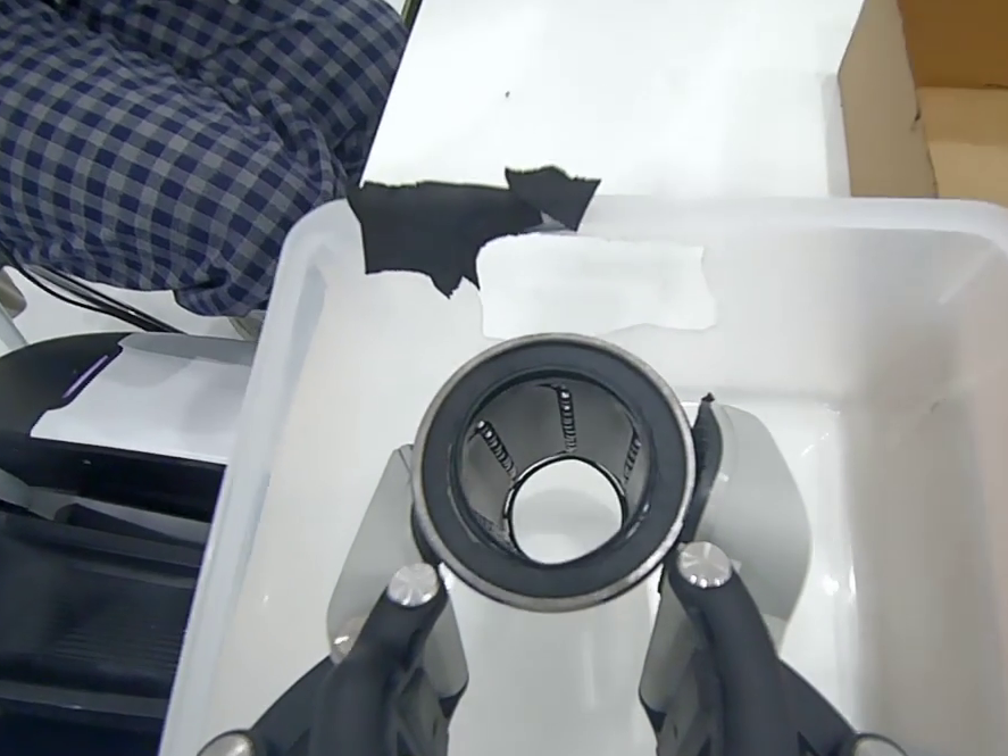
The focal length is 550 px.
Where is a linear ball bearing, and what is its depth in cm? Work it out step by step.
Location: (554, 362)
Opposite edges: (414, 473), (694, 473)
Apparent size = 694 - 414 = 280 px
Real size: about 5.3 cm
Distance = focal length * real size / apparent size = 550 * 5.3 / 280 = 10.4 cm
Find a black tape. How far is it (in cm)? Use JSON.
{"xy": [461, 227], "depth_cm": 14.5}
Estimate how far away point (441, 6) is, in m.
0.317
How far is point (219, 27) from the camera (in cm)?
42.3
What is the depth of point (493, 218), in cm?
14.2
